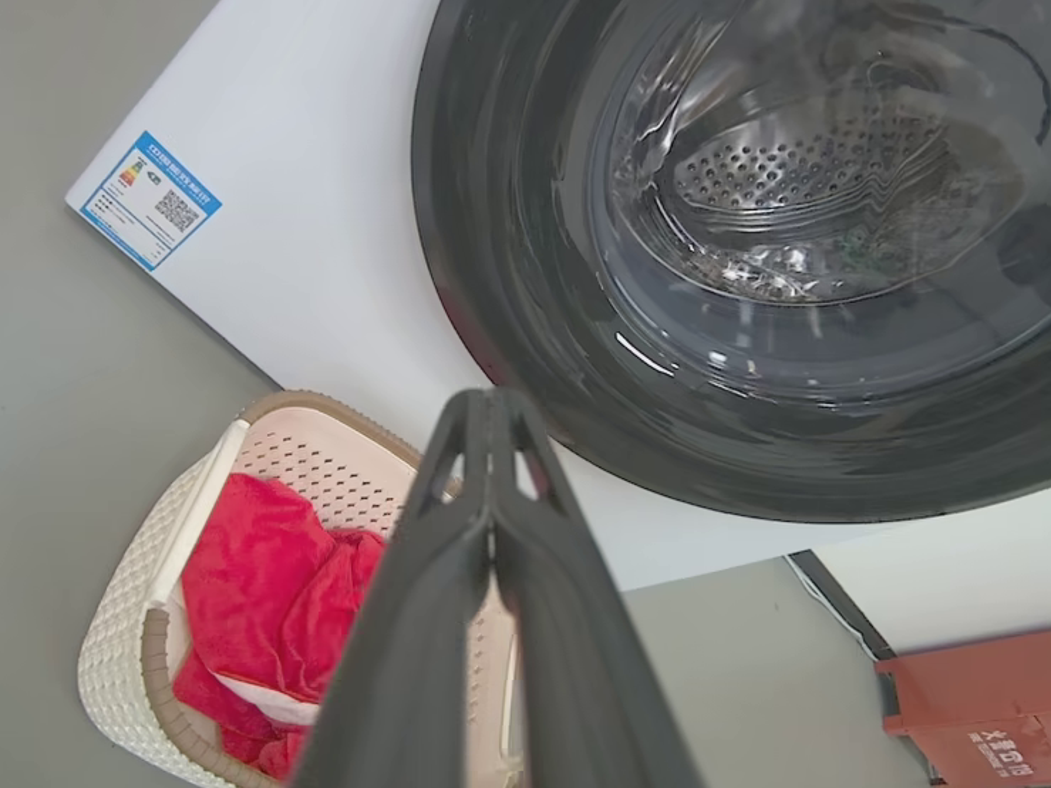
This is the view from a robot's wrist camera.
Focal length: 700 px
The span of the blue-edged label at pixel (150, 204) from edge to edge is 7.0 cm.
